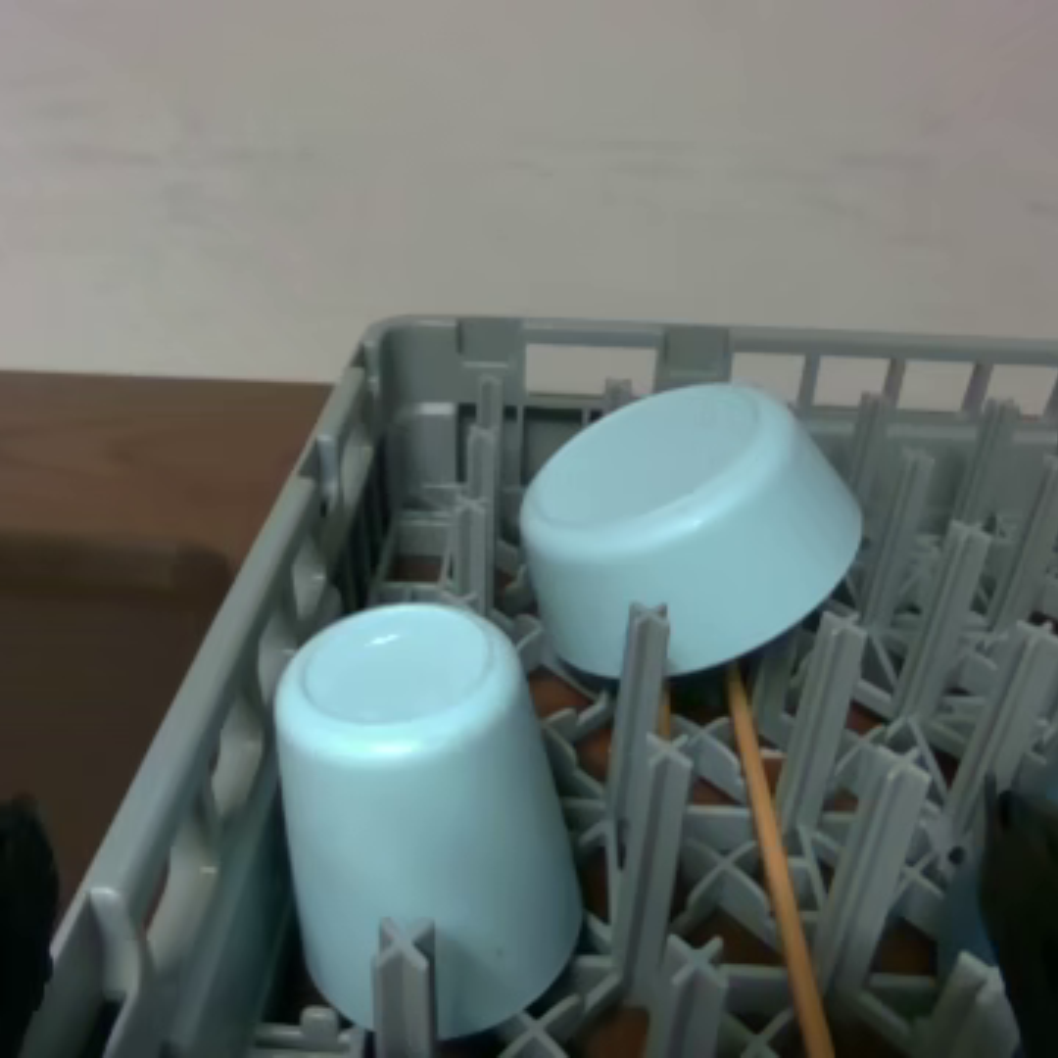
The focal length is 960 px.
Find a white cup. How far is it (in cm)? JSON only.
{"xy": [424, 818], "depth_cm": 19.9}
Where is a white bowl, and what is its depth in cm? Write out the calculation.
Pixel: (692, 509)
Edges: (539, 603), (823, 461)
Size in pixels = sqrt((823 - 539)^2 + (603 - 461)^2) = 318 px
Actual size ≈ 10.1 cm
Distance from the camera = focal length * actual size / size in pixels = 960 * 10.1 / 318 = 30.5 cm
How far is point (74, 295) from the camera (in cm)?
60.5
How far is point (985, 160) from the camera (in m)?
0.534
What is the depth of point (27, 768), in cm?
32.6
